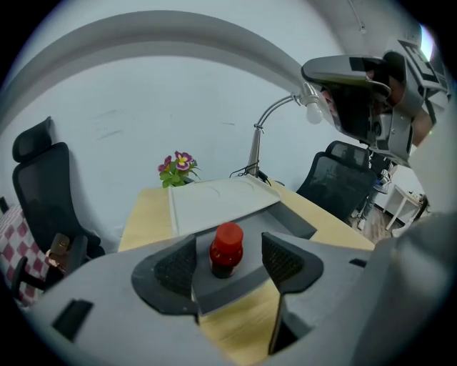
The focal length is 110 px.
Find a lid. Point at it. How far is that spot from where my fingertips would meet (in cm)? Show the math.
Where the fingertips would meet: pixel (236, 232), depth ≈ 11.0 cm
Lid: pixel (229, 233), depth ≈ 11.2 cm
Ahead = object depth - fingertip depth = 11.2 - 11.0 = 0.2 cm
Right of the fingertips ≈ -0.8 cm
Down from the fingertips ≈ 0.2 cm
Distance = sqrt(ahead^2 + right^2 + down^2) = sqrt(0.2^2 + (-0.8)^2 + 0.2^2) = 0.8 cm
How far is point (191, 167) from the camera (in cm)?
31.2
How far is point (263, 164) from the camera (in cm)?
84.6
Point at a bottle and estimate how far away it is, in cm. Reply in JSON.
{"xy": [226, 249], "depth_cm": 10.5}
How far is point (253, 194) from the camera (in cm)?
27.3
